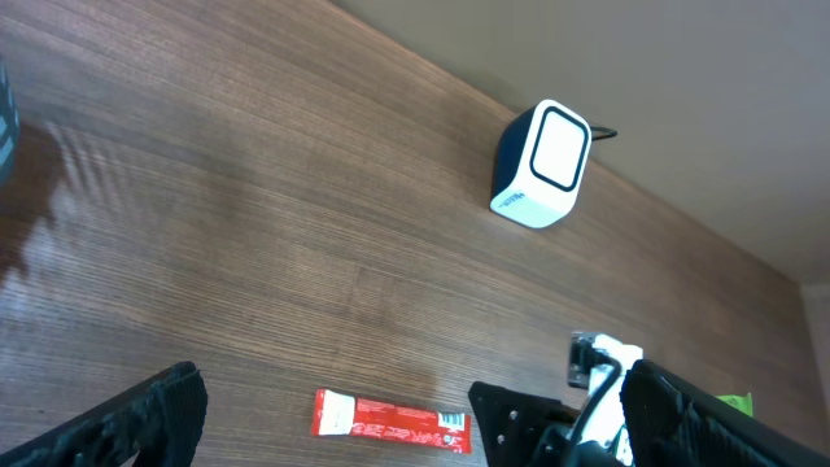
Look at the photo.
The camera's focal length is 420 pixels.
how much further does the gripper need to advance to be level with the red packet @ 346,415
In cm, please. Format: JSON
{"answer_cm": 17.6}
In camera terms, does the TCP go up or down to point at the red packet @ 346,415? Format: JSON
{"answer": "down"}
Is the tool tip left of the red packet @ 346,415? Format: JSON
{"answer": false}
